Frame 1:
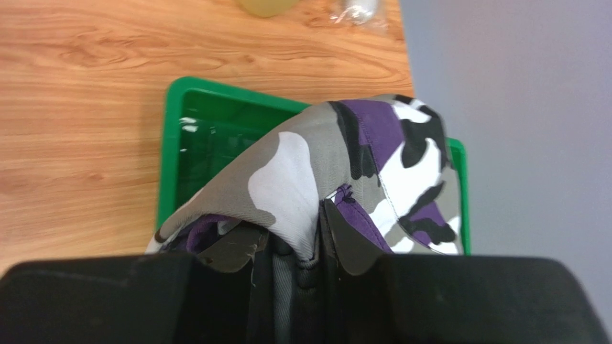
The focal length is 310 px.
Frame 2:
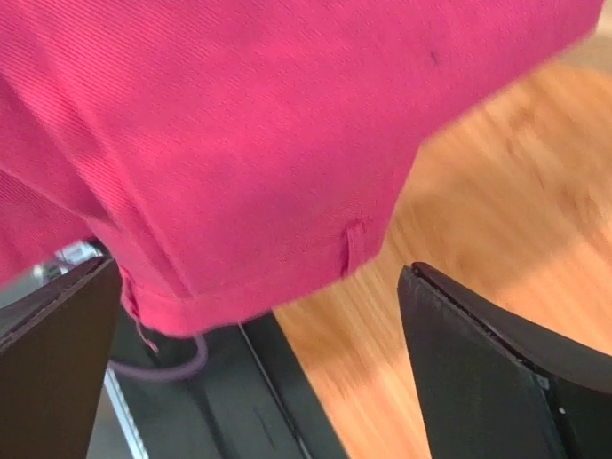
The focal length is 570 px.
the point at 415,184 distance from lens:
53 centimeters
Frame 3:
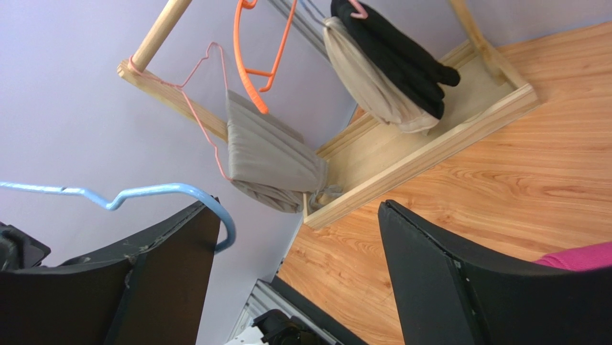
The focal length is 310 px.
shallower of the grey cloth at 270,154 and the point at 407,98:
The point at 407,98
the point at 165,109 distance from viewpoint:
74 centimeters
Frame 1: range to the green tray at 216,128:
29 centimeters
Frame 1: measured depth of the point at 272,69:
34 centimeters
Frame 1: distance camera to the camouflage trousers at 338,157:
15 centimeters
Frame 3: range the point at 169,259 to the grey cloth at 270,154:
62 centimeters
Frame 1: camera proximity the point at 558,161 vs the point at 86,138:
The point at 86,138
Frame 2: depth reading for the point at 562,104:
53 centimeters
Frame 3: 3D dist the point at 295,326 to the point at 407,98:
48 centimeters
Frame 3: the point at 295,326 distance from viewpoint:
58 centimeters
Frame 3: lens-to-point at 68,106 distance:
64 centimeters
